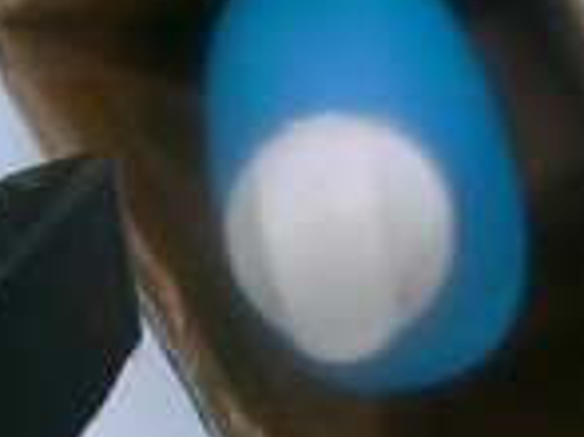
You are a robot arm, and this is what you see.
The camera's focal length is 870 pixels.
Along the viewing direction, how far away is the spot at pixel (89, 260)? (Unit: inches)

3.6 in.

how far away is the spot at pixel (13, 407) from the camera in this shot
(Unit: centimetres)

7.9 cm.

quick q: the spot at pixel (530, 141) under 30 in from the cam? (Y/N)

Y.

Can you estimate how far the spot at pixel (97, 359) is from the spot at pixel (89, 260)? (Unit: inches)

0.4 in.

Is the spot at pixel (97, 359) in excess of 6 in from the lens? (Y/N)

N.

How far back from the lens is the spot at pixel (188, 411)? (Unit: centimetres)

35.5 cm.

